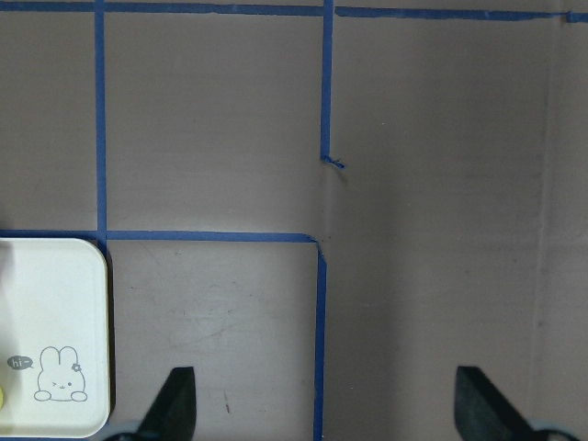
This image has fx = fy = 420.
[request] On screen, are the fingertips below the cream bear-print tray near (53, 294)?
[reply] Yes
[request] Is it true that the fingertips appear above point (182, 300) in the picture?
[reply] No
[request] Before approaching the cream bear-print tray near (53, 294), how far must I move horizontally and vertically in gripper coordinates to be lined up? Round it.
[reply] Left by 28 centimeters / down by 5 centimeters
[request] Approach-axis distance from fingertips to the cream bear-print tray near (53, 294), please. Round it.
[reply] About 30 centimeters
